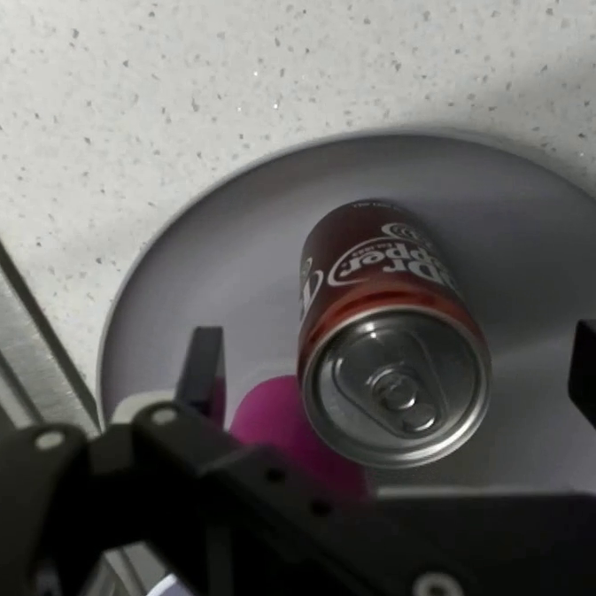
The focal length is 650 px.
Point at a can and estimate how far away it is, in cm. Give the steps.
Pixel: (383, 274)
Endpoints: (299, 334), (483, 334)
Size in pixels = 483 - 299 = 184 px
Real size ≈ 5.3 cm
Distance = focal length × real size / size in pixels = 650 × 5.3 / 184 = 18.7 cm
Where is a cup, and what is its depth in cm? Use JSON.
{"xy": [271, 417], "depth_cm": 27.7}
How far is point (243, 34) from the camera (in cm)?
24.8
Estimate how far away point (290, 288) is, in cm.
29.0
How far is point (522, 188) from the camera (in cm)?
25.8
